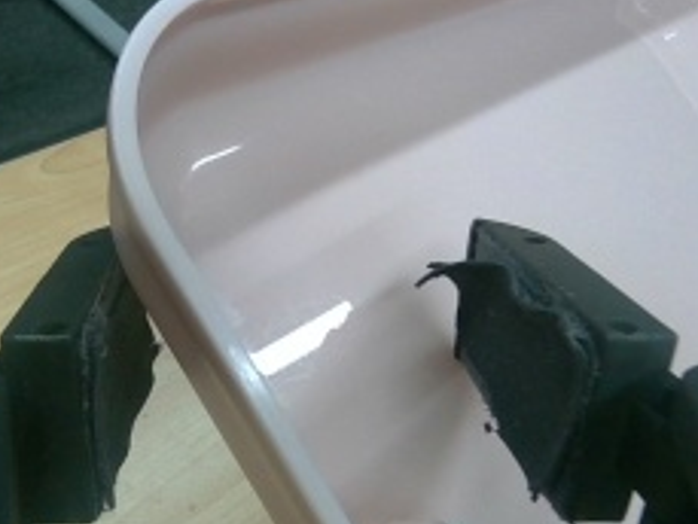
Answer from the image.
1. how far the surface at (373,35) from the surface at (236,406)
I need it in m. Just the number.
0.103
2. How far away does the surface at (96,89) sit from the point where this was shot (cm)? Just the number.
136.0
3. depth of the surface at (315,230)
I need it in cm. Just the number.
13.7
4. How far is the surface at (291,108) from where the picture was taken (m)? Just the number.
0.140
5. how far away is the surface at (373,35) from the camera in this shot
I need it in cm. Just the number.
15.4
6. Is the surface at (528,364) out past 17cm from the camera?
no
